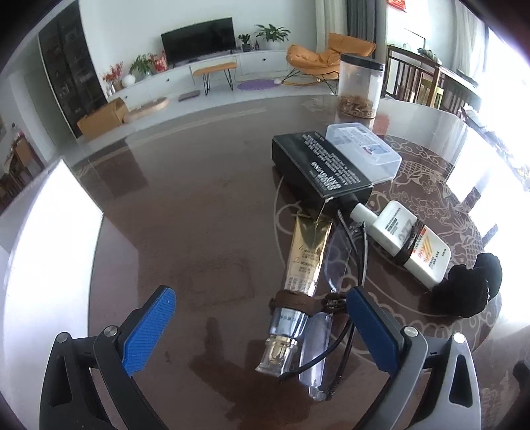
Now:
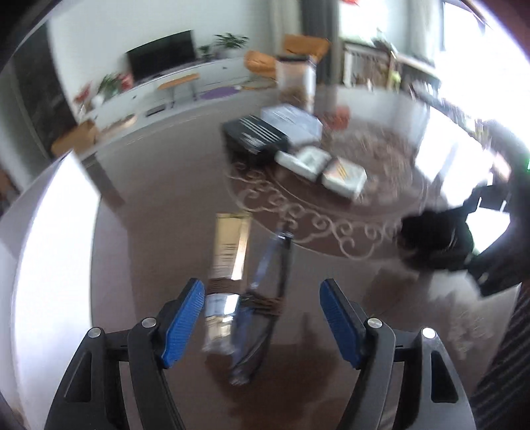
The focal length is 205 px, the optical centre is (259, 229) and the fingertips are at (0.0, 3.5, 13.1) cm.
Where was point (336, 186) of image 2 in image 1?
[421, 272]
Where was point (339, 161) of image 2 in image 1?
[425, 231]
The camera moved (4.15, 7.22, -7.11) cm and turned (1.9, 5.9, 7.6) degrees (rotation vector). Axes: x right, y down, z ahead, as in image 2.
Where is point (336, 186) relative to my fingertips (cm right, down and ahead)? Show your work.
Same point in image 1: (421, 272)
Lens distortion: too large to triangulate
Estimated depth: about 22.1 cm
Right of the camera: about 8.9 cm
Down from the camera: about -5.0 cm
Offset = (right, down, depth) - fingertips = (8.9, -5.0, 22.1) - (0.0, 3.5, 13.1) = (8.9, -8.5, 9.0) cm
Between the fingers? no
